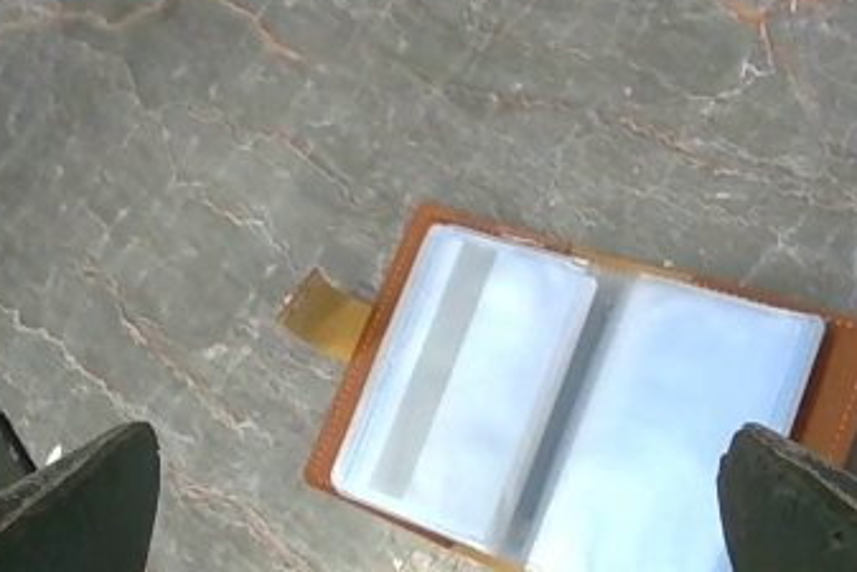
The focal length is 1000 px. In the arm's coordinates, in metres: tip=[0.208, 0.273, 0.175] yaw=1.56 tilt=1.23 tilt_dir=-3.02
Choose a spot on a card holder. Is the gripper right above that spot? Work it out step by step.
Card holder: pixel (682, 453)
Spot straight below the gripper: (621, 547)
Gap right in the picture ≈ 0.020 m
Gap up in the picture ≈ 0.025 m
Picture right, in the arm's axes = (cos(yaw), sin(yaw)) = (cos(1.56), sin(1.56)) = (0.011, 1.000)
Picture up, in the arm's axes = (-sin(yaw), cos(yaw)) = (-1.000, 0.011)
Move = gap right · picture right + gap up · picture up = 0.020 · (0.011, 1.000) + 0.025 · (-1.000, 0.011) = (-0.025, 0.020) m
Goal = tip + move = (0.208, 0.273) + (-0.025, 0.020) = (0.183, 0.293) m
Distance to move = √((-0.025)² + 0.020²) = 0.032 m
Lined up (within 0.02 m)? 0.032 ≥ 0.02, so no
